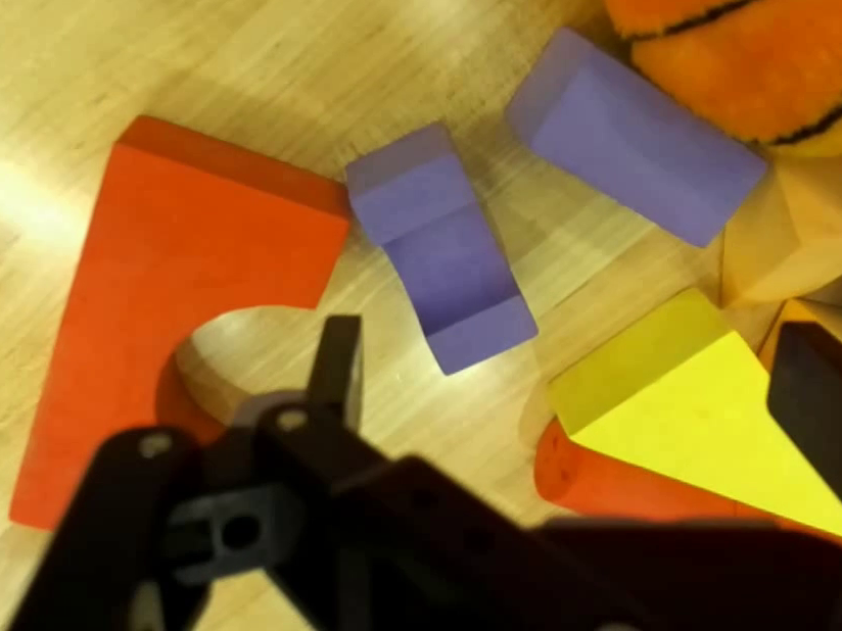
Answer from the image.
Input: Which has less clearance from the photo's top edge, the yellow block near (696, 417) or the notched purple block near (451, 264)?
Output: the notched purple block
Input: When rendering a z-buffer whose values increase with distance from the camera, which has the larger value, the orange ball near (829, 18) or the notched purple block near (451, 264)?
Output: the notched purple block
Input: In image pixels, stepping by dx = x of the orange ball near (829, 18) minus x of the plain purple block near (629, 136) moves you which way, right or left?
Output: right
Input: Which side of the orange ball near (829, 18), right or left in the camera view, faces away from the notched purple block near (451, 264)?
Output: right
Input: In a NumPy image array indexed as img[row, col] with row 0 at the top, is the row index of the orange ball near (829, 18) larger than that of the red arch block near (134, 275)?
Output: no
Input: If a detector's box slid from the notched purple block near (451, 264) onto the red arch block near (134, 275) by mistake, did it slide left or right?
Output: left
